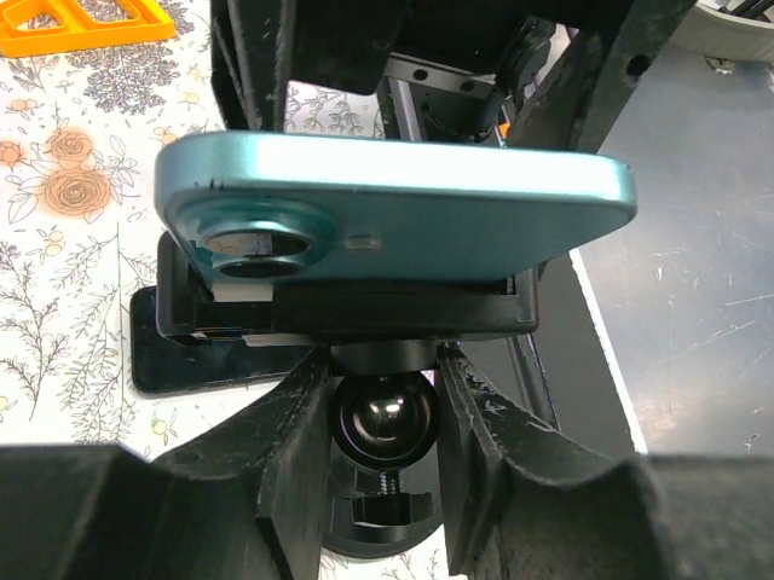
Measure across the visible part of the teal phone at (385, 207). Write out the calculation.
True size ≈ 7.2 cm
Edge pixels: (156, 207), (635, 207)
Size in the image = 635 - 156 = 479 px
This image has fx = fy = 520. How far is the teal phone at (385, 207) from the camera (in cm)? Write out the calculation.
Distance from the camera = focal length · true size / size in the image = 520 · 7.2 / 479 = 7.8 cm
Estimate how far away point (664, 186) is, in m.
0.511
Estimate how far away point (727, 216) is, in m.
0.514
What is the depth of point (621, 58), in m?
0.155
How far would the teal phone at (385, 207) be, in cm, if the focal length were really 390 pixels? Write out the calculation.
Distance from the camera = focal length · true size / size in the image = 390 · 7.2 / 479 = 5.9 cm
